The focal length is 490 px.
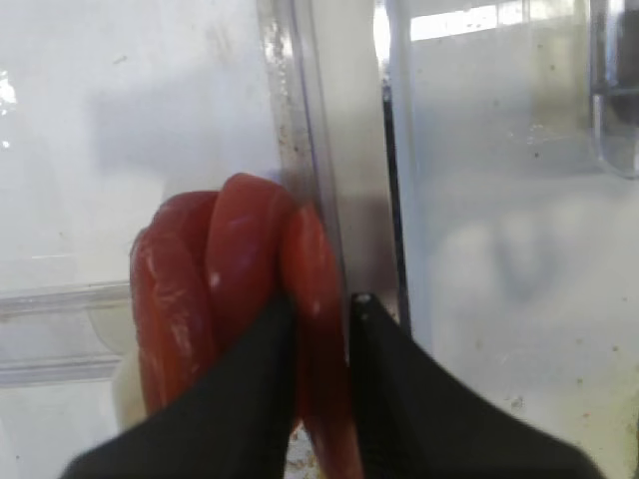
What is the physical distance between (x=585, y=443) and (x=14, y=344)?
214mm

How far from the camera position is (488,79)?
5.89 inches

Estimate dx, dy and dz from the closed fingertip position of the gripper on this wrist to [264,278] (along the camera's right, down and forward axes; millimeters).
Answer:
(-15, -12, 1)

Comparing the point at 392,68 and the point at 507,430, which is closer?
the point at 507,430

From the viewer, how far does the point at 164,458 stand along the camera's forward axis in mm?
55

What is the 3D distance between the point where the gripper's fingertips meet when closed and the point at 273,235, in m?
0.027

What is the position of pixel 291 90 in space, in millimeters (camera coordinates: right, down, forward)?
(-9, -40, 157)

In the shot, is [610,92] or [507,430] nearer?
[507,430]

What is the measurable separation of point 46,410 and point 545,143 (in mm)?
208

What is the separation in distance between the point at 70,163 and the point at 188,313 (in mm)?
89

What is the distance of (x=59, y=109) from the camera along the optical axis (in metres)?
0.166

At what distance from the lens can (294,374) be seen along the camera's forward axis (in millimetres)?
109

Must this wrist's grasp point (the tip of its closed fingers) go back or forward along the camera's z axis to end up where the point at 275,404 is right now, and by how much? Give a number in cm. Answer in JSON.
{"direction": "back", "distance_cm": 4.0}

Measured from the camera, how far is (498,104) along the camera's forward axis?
15.1 cm

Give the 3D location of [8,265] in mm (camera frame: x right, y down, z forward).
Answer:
(-115, 18, 182)

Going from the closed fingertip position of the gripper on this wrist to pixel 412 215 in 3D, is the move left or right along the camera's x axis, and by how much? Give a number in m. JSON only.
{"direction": "right", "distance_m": 0.029}

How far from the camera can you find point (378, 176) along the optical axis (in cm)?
16.0

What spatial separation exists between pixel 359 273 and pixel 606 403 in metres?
0.096

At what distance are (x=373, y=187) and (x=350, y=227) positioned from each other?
0.051ft

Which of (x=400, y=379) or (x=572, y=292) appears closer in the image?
(x=400, y=379)

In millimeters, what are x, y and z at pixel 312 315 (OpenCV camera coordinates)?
(-2, 22, 107)

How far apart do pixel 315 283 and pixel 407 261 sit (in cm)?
6.5

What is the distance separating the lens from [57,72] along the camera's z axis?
164 mm

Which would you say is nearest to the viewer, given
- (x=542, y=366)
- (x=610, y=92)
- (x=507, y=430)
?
(x=507, y=430)

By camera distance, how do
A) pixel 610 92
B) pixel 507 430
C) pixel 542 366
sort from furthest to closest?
pixel 542 366
pixel 610 92
pixel 507 430

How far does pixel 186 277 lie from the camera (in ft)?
0.383

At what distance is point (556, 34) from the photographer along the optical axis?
0.475 ft
